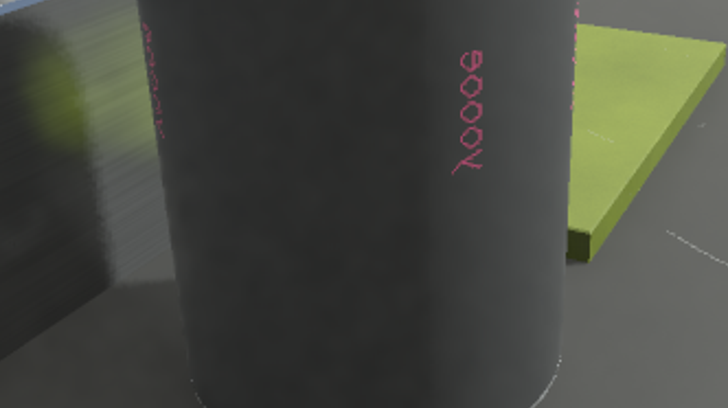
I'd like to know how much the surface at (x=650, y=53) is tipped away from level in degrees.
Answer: Around 0°
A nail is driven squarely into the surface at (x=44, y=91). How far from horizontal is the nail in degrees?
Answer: Around 0°
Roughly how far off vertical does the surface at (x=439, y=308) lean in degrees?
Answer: Around 0°
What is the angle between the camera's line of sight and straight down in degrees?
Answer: Around 62°
